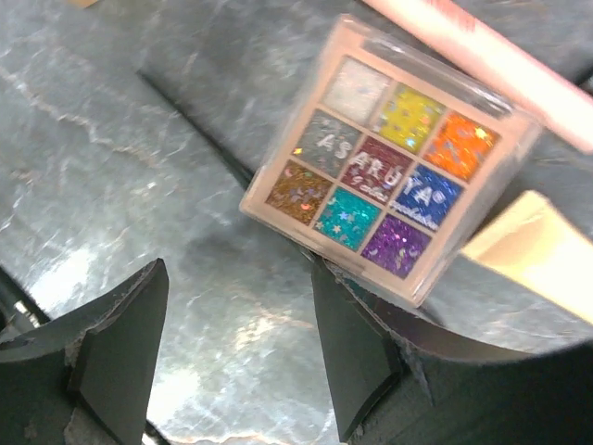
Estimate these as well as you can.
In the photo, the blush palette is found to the right of the gripper.
